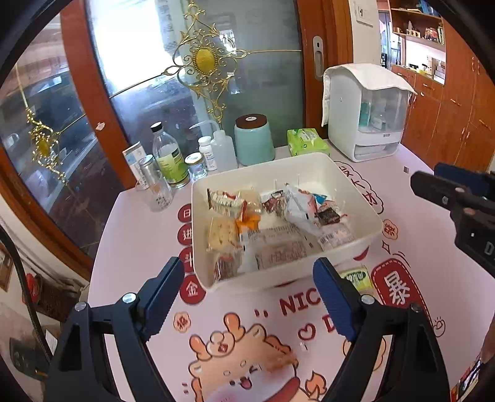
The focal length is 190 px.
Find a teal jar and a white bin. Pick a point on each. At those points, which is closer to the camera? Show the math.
Teal jar: pixel (254, 141), depth ≈ 48.2 cm
White bin: pixel (350, 189), depth ≈ 33.7 cm
Compare the depths: 33.7 < 48.2
Closer: white bin
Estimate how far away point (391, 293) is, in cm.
24.8
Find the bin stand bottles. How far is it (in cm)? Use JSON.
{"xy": [169, 158], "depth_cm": 45.9}
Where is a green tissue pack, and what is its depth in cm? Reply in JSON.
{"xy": [306, 142], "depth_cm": 48.2}
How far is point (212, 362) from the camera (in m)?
0.228
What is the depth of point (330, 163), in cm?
39.0
